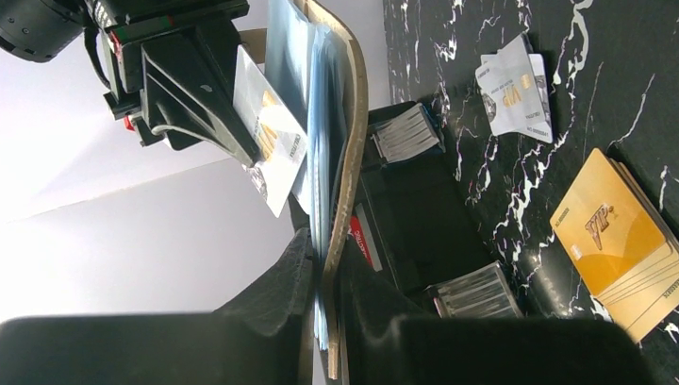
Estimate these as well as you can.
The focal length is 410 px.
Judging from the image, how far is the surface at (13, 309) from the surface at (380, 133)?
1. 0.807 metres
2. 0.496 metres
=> 1. 0.807 metres
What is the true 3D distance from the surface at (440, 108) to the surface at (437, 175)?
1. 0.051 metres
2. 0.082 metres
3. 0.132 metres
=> 2. 0.082 metres
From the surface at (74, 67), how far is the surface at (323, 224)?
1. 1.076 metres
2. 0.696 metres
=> 2. 0.696 metres
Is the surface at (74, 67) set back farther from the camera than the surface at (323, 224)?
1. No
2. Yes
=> 2. Yes
